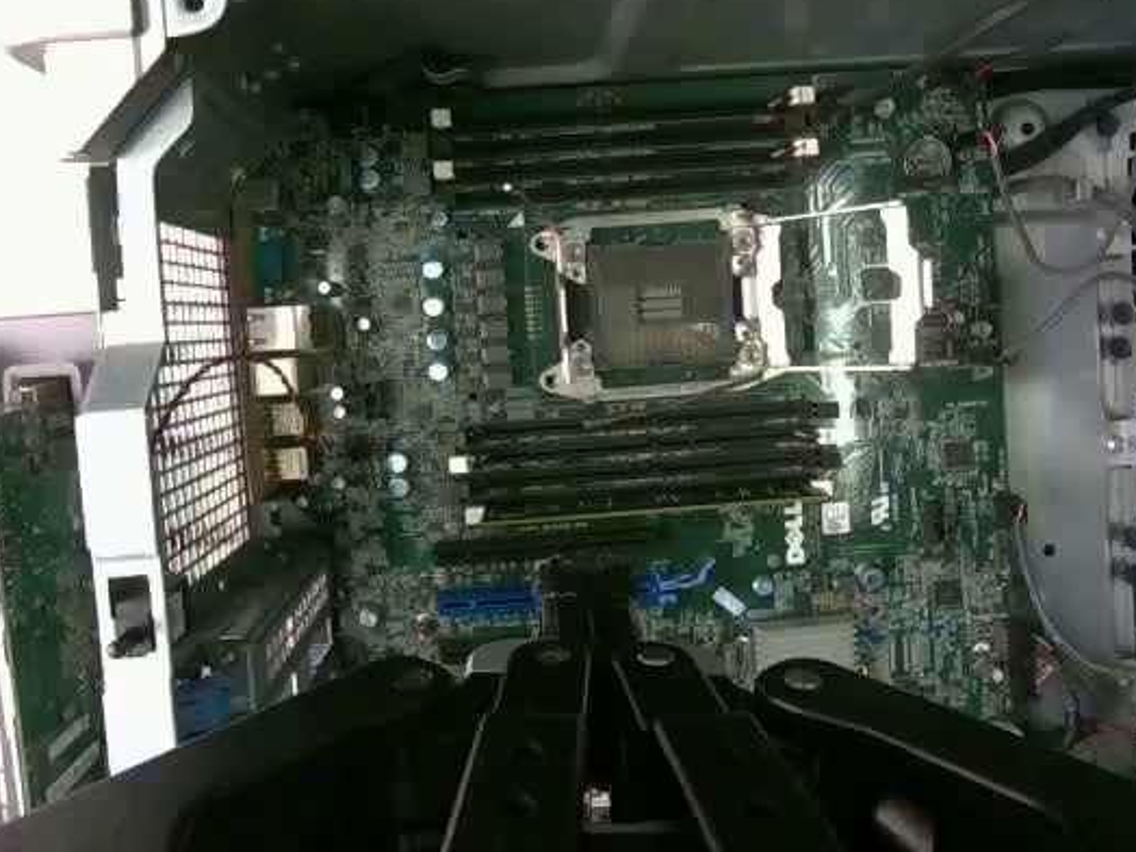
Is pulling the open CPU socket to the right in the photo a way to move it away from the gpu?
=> yes
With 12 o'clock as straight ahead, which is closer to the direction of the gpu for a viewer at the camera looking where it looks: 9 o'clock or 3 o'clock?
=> 9 o'clock
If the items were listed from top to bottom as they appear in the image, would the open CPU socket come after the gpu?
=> no
